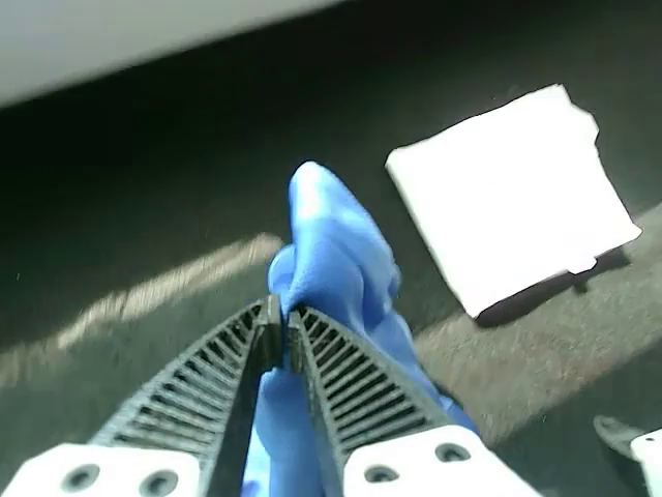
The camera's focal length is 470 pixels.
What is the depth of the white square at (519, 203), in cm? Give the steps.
Real size ≈ 17.7 cm
Endpoints: (476, 116), (562, 288)
Size in pixels = √((562 - 476)² + (288 - 116)²) = 192 px
Depth = focal length · real size / size in pixels = 470 · 17.7 / 192 = 43.3 cm
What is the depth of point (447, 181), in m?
0.415
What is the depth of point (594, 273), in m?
0.386
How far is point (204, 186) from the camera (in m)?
0.404
